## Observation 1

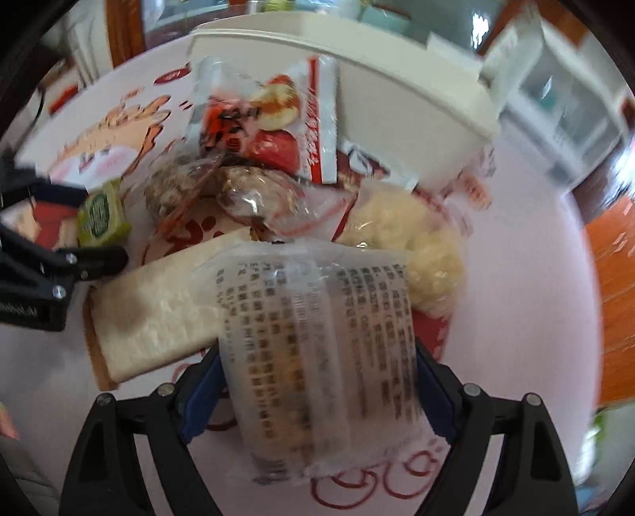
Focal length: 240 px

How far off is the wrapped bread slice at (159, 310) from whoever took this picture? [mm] 103
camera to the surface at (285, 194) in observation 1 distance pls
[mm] 122
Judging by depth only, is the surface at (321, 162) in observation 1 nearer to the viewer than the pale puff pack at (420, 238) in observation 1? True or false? false
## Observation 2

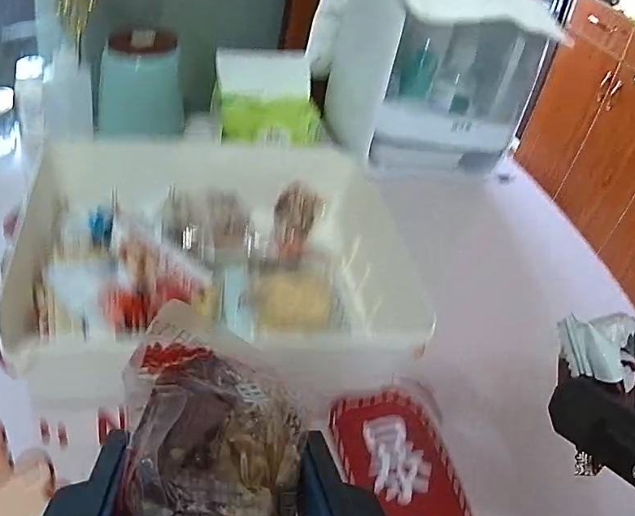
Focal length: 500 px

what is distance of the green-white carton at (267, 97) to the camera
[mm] 619
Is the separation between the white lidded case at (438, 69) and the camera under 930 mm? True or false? true
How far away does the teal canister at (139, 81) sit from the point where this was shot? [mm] 534
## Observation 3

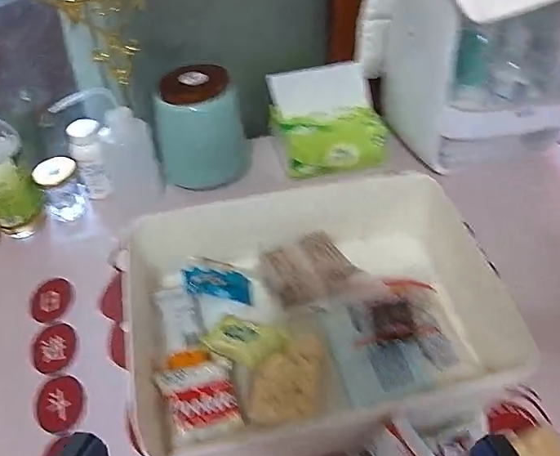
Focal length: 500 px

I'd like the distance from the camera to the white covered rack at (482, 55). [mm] 536
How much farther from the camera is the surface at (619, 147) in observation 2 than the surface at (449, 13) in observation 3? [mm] 1301
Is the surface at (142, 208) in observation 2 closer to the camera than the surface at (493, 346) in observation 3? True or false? false
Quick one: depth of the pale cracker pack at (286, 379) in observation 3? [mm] 402
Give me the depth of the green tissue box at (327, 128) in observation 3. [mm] 610
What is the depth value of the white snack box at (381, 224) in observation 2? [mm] 451
